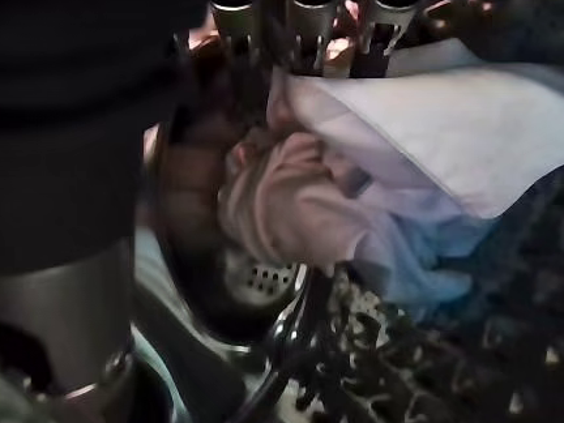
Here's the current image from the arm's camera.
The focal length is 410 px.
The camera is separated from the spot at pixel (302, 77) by 0.154 metres.
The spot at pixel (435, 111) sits 0.154 metres from the camera.
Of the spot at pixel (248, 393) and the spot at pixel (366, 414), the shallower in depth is the spot at pixel (366, 414).
